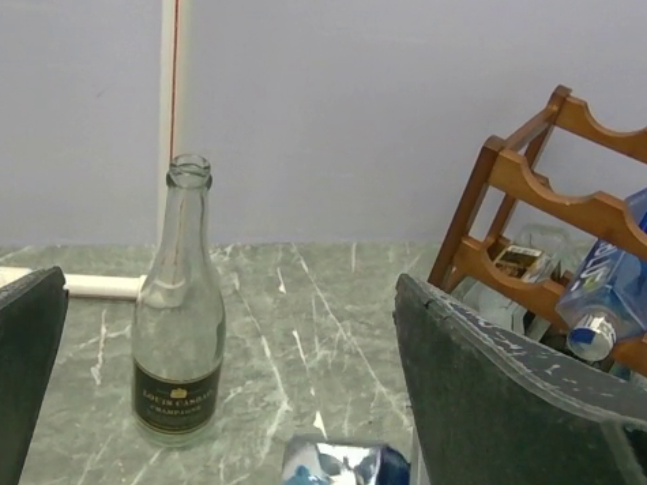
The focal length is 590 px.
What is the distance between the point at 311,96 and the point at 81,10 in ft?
0.906

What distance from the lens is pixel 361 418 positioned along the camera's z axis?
0.632 meters

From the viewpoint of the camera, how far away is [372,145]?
0.770 metres

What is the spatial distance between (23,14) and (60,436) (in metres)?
0.424

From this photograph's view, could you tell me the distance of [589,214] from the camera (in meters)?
0.564

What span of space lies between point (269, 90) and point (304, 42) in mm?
68

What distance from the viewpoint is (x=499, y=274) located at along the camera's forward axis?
648 millimetres

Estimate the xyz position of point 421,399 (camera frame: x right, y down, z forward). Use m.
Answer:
(0.021, 0.034, 0.131)

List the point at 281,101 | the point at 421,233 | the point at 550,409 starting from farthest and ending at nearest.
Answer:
the point at 421,233 → the point at 281,101 → the point at 550,409

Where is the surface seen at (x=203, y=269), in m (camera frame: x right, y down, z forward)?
(-0.096, 0.021, 0.463)

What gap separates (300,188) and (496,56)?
0.291 meters

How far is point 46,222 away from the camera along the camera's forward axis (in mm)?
721

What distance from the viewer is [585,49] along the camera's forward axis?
0.758 metres

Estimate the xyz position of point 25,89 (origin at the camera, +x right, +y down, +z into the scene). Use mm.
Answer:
(-329, -169, 608)

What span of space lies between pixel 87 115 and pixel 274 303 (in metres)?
0.318

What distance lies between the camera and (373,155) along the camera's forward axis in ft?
2.568

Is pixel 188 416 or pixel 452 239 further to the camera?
pixel 452 239

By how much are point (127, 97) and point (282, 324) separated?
12.73 inches

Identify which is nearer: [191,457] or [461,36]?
[191,457]

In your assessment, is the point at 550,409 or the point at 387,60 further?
the point at 387,60

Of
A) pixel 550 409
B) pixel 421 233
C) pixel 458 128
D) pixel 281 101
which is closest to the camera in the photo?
pixel 550 409

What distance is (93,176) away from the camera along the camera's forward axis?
0.696 meters

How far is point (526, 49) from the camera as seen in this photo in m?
0.736
